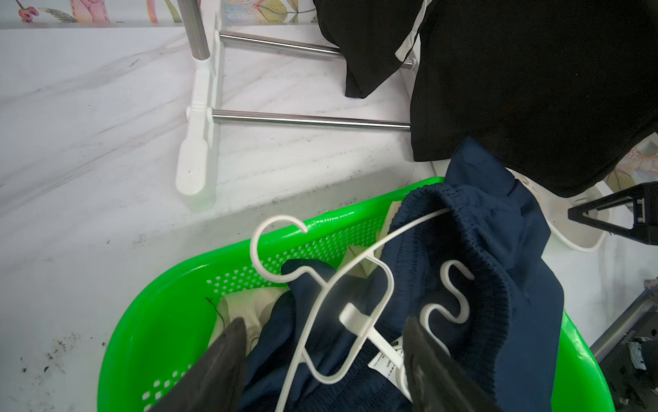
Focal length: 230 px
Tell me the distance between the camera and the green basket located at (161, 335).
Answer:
Looks like 17.8 cm.
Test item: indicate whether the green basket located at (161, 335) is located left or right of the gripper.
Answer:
Left, as far as I can tell.
